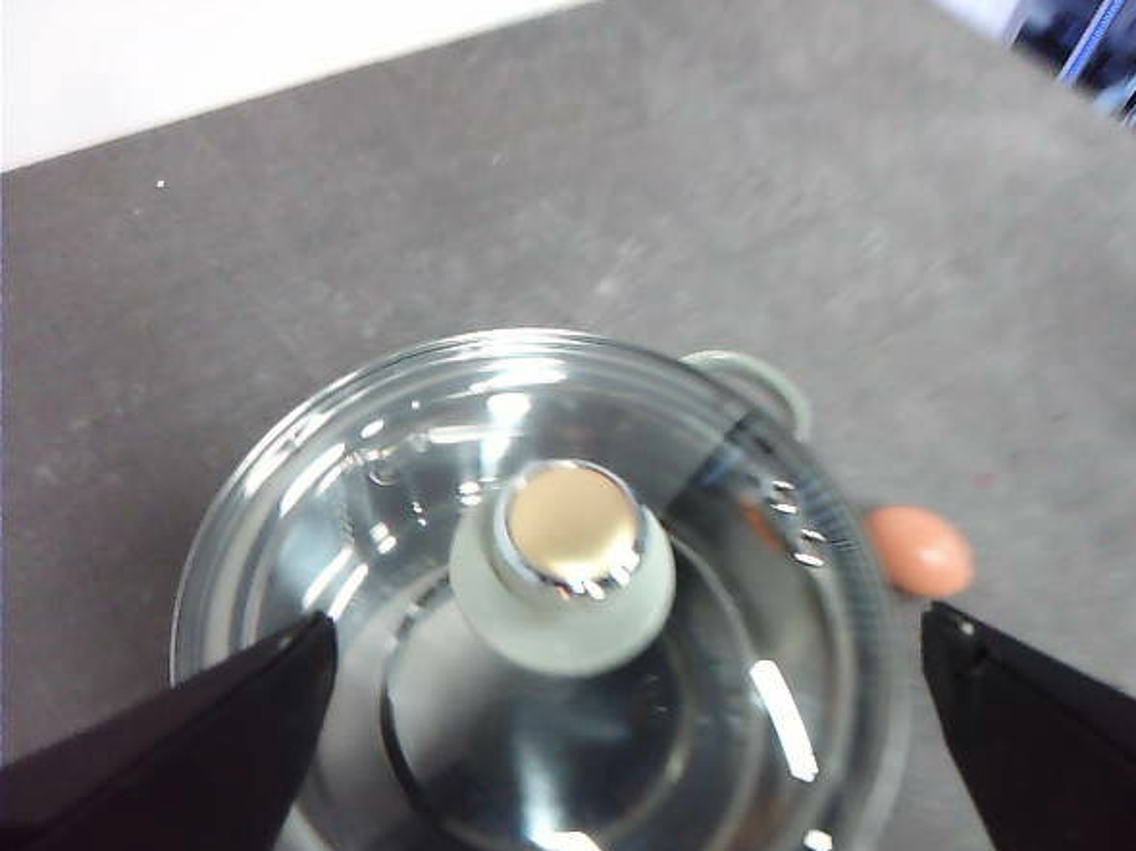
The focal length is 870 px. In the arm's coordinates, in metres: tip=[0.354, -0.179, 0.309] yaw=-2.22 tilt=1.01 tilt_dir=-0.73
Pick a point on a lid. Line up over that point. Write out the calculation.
Lid: at (530, 615)
Where the gripper would land: below the image
Error right in the image: about -0.015 m
Error up in the image: about 0.061 m
Image right, in the arm's axes = (cos(yaw), sin(yaw)) = (cos(-2.22), sin(-2.22)) = (-0.605, -0.797)
Image up, in the arm's axes = (-sin(yaw), cos(yaw)) = (0.797, -0.605)
Move = error right * image right + error up * image up = -0.015 * (-0.605, -0.797) + 0.061 * (0.797, -0.605) = (0.058, -0.025) m
Goal = tip + move = (0.354, -0.179) + (0.058, -0.025) = (0.412, -0.204) m
Length of the move = sqrt(0.058^2 + (-0.025)^2) = 0.063 m
Lined up before moving (within 0.02 m)? 0.063 >= 0.02, so no
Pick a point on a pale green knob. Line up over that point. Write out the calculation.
Pale green knob: at (567, 567)
Where the gripper would land: below the image
Error right in the image: about -0.006 m
Error up in the image: about 0.069 m
Image right, in the arm's axes = (cos(yaw), sin(yaw)) = (cos(-2.22), sin(-2.22)) = (-0.605, -0.797)
Image up, in the arm's axes = (-sin(yaw), cos(yaw)) = (0.797, -0.605)
Move = error right * image right + error up * image up = -0.006 * (-0.605, -0.797) + 0.069 * (0.797, -0.605) = (0.059, -0.037) m
Goal = tip + move = (0.354, -0.179) + (0.059, -0.037) = (0.413, -0.216) m
Length of the move = sqrt(0.059^2 + (-0.037)^2) = 0.070 m
Lined up before moving (within 0.02 m)? 0.070 >= 0.02, so no
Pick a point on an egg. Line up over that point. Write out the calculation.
Egg: at (917, 549)
Where the gripper would land: below the image
Error right in the image: about 0.189 m
Error up in the image: about 0.187 m
Image right, in the arm's axes = (cos(yaw), sin(yaw)) = (cos(-2.22), sin(-2.22)) = (-0.605, -0.797)
Image up, in the arm's axes = (-sin(yaw), cos(yaw)) = (0.797, -0.605)
Move = error right * image right + error up * image up = 0.189 * (-0.605, -0.797) + 0.187 * (0.797, -0.605) = (0.035, -0.264) m
Goal = tip + move = (0.354, -0.179) + (0.035, -0.264) = (0.389, -0.443) m
Length of the move = sqrt(0.035^2 + (-0.264)^2) = 0.266 m
Lined up before moving (within 0.02 m)? 0.266 >= 0.02, so no
